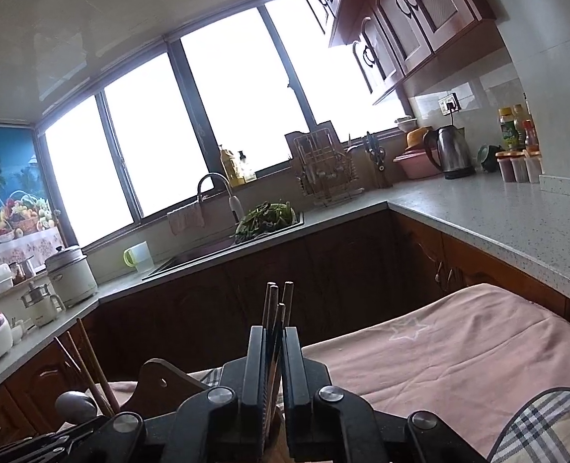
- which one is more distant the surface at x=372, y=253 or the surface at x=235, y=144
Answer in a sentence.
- Of the two, the surface at x=372, y=253 and the surface at x=235, y=144, the farther is the surface at x=235, y=144.
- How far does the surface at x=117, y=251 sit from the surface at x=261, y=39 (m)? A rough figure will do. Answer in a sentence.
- The Euclidean distance from the surface at x=261, y=39 to the surface at x=117, y=251 measures 1.8 m.
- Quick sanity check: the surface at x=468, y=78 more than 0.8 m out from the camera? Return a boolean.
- True
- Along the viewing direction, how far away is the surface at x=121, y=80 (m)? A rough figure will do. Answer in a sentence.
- Looking through the camera, the surface at x=121, y=80 is about 1.9 m away.
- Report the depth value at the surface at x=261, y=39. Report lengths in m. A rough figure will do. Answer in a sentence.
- Looking through the camera, the surface at x=261, y=39 is about 1.8 m away.
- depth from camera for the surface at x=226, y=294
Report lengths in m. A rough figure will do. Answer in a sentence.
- The range from the camera to the surface at x=226, y=294 is 1.3 m.
